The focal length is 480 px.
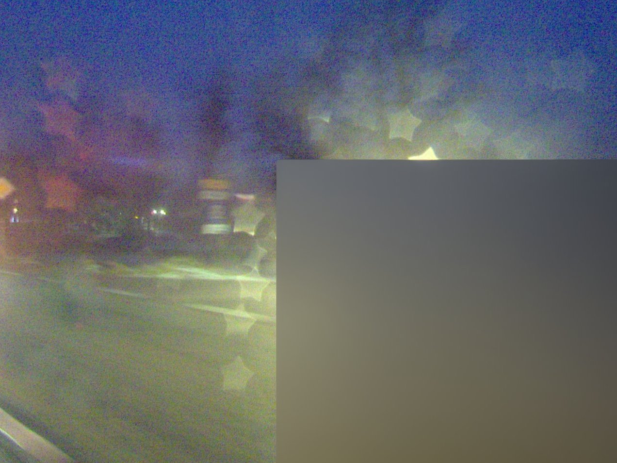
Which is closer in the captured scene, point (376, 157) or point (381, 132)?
point (376, 157)

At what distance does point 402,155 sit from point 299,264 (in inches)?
619

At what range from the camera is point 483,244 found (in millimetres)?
10311

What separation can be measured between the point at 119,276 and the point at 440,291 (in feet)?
25.1

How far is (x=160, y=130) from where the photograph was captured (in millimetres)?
27860

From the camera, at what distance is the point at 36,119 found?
28.0m

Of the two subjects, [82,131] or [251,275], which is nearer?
[251,275]

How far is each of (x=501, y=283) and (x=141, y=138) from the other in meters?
18.5

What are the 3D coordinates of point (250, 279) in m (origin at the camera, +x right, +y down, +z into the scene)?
(-1.47, 1.16, 12.13)

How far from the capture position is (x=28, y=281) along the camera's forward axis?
11.0 meters

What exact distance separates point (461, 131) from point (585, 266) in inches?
474

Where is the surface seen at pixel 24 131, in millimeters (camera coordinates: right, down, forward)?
(-16555, -5618, 27139)

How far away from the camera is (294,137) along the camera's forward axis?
77.2 feet

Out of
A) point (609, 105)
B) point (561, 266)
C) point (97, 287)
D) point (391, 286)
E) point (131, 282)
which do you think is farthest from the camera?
point (561, 266)

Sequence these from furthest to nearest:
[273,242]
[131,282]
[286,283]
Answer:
[273,242]
[286,283]
[131,282]

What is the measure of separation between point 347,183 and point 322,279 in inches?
455

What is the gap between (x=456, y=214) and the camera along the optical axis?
32.9ft

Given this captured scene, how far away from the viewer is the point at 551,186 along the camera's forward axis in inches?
3187

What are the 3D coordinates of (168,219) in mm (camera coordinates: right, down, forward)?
(-15371, -1292, 52064)

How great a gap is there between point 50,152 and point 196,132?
1319 cm

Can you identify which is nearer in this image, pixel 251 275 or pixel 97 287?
pixel 97 287

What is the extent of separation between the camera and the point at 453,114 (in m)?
28.0

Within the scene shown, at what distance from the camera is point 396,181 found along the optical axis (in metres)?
29.4
